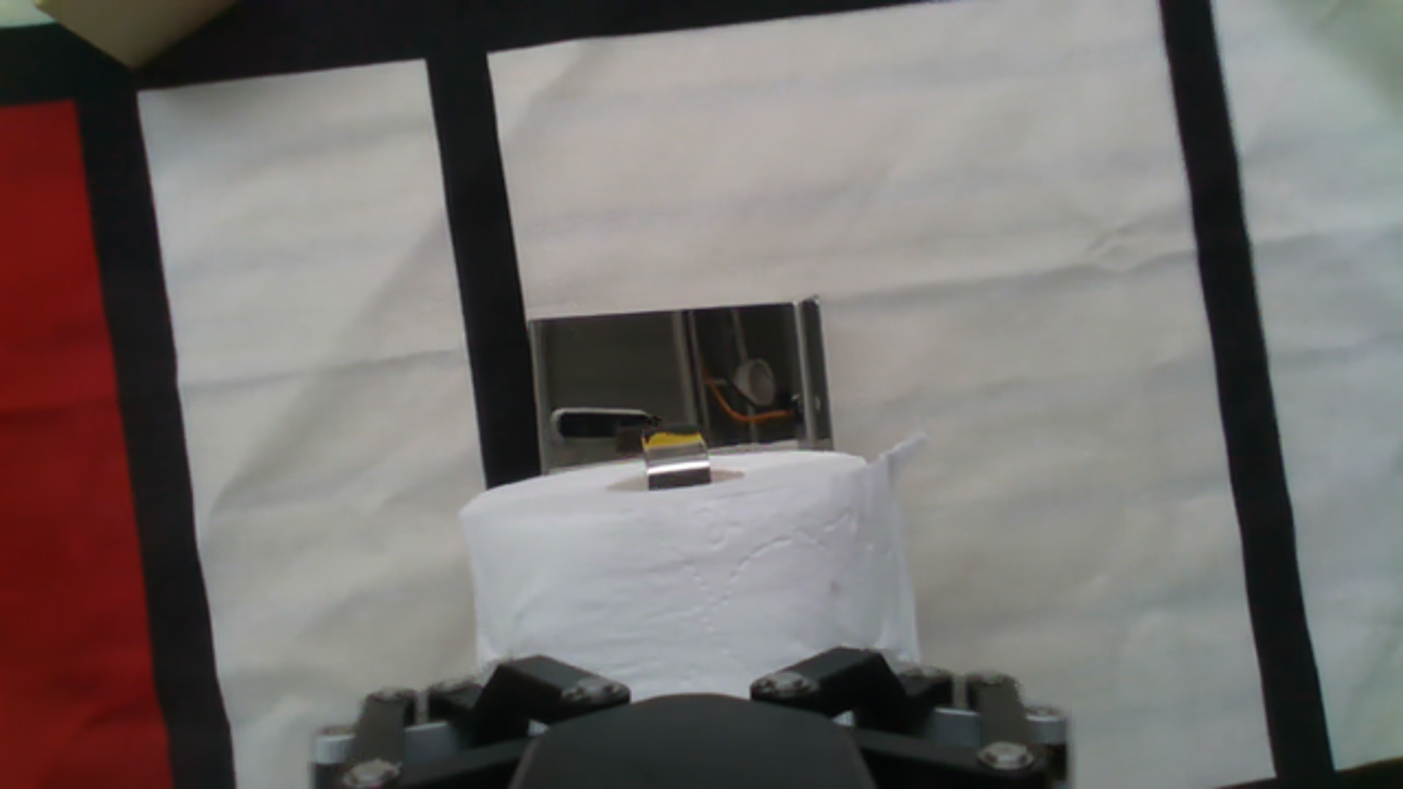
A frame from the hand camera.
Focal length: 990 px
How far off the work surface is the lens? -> The camera is at 34.8 cm.
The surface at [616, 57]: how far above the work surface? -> Its height is 0.0 cm.
